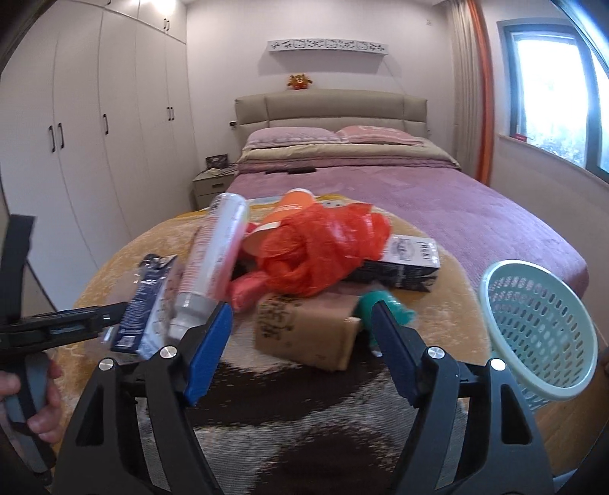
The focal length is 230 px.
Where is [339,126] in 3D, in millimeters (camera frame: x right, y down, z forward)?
(314, -1086, 1904)

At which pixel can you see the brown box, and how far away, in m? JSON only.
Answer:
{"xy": [308, 327], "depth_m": 0.173}

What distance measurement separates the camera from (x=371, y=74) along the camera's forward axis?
183.9 centimetres

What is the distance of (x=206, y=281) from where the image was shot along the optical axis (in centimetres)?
20.3

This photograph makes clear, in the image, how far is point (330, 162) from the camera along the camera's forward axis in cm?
152.1

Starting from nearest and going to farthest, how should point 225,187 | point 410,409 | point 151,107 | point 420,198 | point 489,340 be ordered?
point 410,409 < point 489,340 < point 420,198 < point 151,107 < point 225,187

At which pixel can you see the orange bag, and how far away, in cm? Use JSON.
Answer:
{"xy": [319, 252], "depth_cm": 19.0}

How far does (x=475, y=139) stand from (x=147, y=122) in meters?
2.89

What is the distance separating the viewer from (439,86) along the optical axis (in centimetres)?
184.3

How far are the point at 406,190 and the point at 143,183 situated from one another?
5.361 feet

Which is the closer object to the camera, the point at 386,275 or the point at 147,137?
the point at 386,275

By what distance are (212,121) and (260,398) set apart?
2503 mm

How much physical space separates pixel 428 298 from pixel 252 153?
1.55 metres

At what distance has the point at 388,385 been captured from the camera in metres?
0.16

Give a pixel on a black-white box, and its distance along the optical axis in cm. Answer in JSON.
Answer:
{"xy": [404, 259], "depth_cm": 23.2}

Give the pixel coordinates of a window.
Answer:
(552,83)

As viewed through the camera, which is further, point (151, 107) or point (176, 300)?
point (151, 107)

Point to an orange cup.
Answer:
(292, 205)

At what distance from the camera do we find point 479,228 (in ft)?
2.38

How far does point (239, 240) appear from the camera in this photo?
24.9 centimetres

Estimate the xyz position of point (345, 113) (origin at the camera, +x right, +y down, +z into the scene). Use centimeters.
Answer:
(37.9, -123.4, 189.9)

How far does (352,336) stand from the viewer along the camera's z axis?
6.50 inches

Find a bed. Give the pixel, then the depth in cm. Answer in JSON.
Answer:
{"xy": [380, 182], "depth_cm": 121.0}
